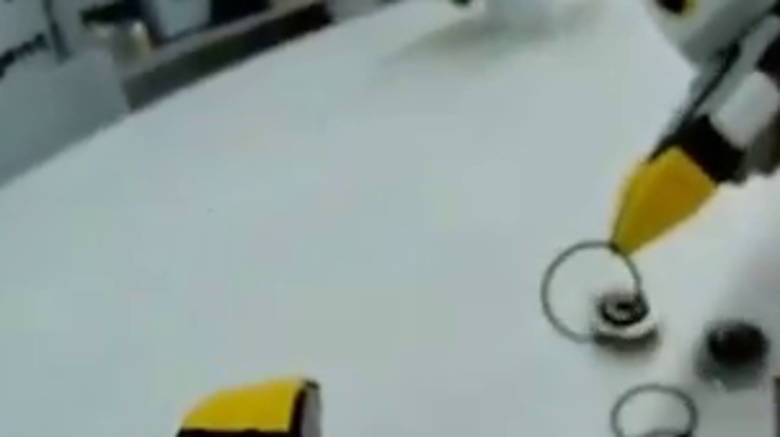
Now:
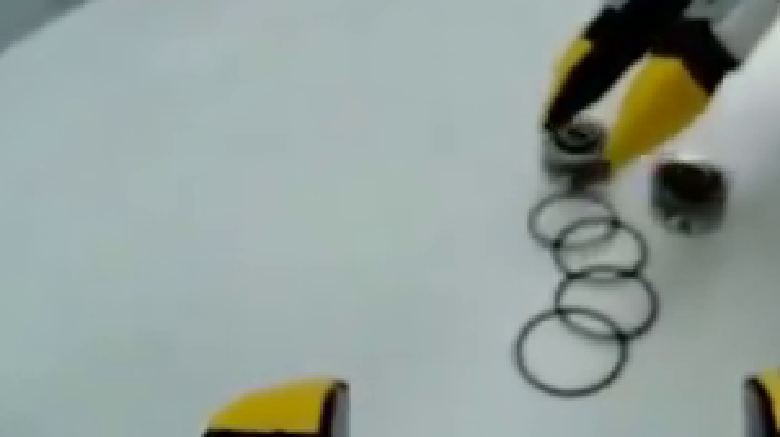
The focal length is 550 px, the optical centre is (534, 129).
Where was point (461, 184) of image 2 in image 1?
[514, 360]
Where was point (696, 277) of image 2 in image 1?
[741, 434]
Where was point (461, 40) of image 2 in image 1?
[493, 198]
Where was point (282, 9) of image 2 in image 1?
[308, 158]
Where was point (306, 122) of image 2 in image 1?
[351, 294]
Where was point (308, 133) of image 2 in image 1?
[356, 306]
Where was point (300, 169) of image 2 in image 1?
[354, 346]
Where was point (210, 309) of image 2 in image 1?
out of view
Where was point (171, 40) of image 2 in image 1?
[198, 188]
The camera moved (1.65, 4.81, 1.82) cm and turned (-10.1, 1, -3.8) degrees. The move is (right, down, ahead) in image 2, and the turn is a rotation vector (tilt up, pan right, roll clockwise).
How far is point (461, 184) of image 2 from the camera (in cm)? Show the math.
In image 1: (514, 360)
Lens distortion: too large to triangulate
Estimated depth ≈ 30.2 cm
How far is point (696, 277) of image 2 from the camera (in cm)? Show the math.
In image 1: (741, 434)
Lens distortion: too large to triangulate
Estimated depth ≈ 23.7 cm
